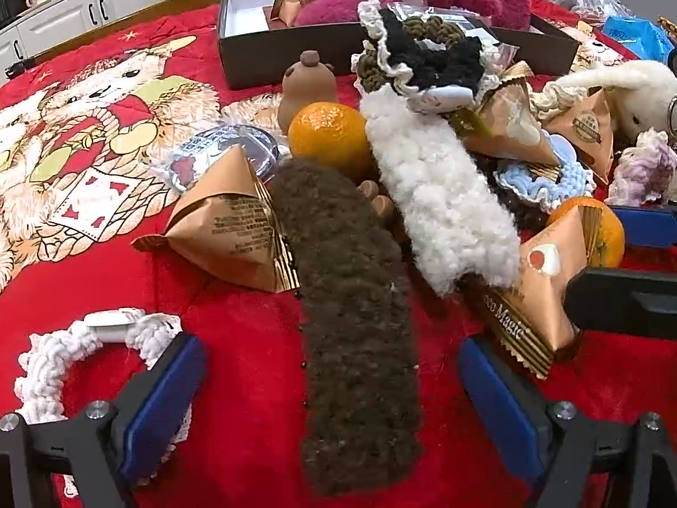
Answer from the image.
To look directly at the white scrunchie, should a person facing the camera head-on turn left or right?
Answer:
right
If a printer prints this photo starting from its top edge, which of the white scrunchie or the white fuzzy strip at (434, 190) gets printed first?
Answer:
the white fuzzy strip
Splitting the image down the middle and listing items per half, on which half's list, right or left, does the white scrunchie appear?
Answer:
left
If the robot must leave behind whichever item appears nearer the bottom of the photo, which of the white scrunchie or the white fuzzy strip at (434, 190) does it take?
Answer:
the white fuzzy strip
